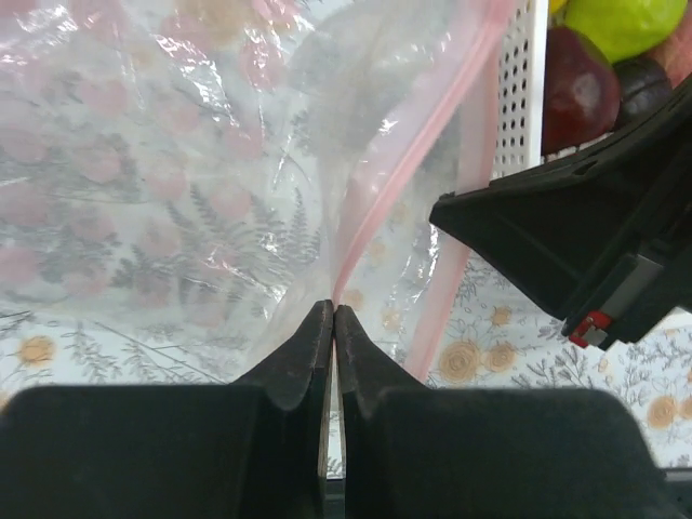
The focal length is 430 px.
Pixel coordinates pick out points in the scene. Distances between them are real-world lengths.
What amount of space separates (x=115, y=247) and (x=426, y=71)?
25.4 cm

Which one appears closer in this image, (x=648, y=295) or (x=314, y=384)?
(x=314, y=384)

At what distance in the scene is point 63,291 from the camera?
10.97 inches

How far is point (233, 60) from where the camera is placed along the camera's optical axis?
283mm

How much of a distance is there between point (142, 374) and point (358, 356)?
0.257 m

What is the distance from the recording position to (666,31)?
293 mm

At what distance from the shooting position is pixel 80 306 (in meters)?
0.283

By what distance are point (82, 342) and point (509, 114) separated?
32.9 cm

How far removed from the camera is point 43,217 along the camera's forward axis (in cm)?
26.9

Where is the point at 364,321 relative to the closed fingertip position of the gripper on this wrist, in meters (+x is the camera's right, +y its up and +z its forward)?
(0.023, -0.028, 0.189)

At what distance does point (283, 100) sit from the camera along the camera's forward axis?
0.295m

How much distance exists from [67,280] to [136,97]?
128 mm

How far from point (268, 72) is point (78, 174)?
0.142 meters

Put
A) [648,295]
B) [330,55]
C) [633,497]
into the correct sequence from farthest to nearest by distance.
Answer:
[330,55], [648,295], [633,497]

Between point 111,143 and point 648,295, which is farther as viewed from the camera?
point 111,143

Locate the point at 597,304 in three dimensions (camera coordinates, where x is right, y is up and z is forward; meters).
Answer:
(0.100, -0.016, 0.161)

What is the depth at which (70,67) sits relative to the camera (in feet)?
0.852

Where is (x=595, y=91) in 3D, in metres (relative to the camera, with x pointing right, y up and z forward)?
(0.166, 0.111, 0.270)

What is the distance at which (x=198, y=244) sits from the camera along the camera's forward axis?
0.296m

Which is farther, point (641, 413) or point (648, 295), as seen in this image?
point (641, 413)

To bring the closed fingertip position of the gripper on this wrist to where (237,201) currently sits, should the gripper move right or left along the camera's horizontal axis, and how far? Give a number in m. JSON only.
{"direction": "left", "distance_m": 0.069}

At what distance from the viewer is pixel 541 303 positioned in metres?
0.190

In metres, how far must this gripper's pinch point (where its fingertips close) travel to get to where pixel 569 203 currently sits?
0.103

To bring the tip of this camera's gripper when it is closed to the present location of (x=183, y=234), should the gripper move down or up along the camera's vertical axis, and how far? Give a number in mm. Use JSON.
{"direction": "up", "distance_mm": 38}

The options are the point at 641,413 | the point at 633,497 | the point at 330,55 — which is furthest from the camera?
the point at 641,413

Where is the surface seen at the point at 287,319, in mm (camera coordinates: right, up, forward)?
(-38, -42, 321)

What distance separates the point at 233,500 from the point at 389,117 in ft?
1.028
